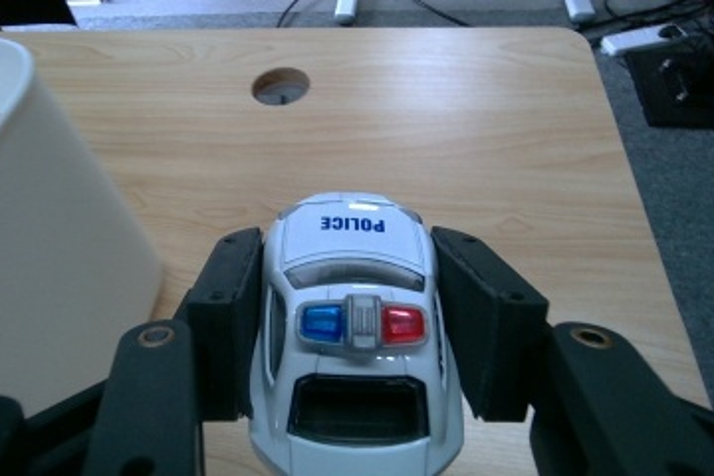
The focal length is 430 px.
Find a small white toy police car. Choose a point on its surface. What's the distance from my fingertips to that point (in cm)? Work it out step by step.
Where the fingertips would meet: pixel (342, 262), depth ≈ 11.2 cm
Small white toy police car: pixel (357, 393), depth ≈ 7.9 cm
Forward = object depth - fingertip depth = 7.9 - 11.2 = -3.3 cm
Right of the fingertips ≈ 0.0 cm
Down from the fingertips ≈ 2.2 cm
Total distance = sqrt(forward^2 + right^2 + down^2) = sqrt((-3.3)^2 + 0.0^2 + 2.2^2) = 4.0 cm
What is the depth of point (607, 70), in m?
1.243
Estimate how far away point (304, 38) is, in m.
0.398
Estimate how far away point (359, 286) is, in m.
0.083
